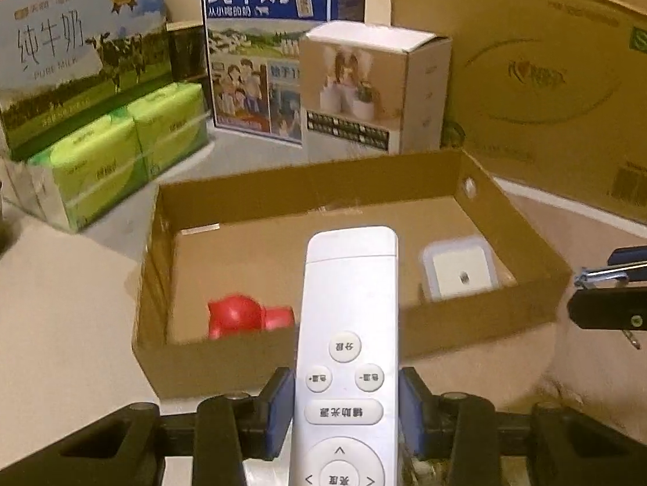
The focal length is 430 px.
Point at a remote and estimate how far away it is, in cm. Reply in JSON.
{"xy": [344, 429], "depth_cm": 13.6}
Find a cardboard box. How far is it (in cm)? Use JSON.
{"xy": [373, 85], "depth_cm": 41.0}
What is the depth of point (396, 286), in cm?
16.0
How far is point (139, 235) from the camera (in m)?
0.439
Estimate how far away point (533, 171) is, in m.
0.521
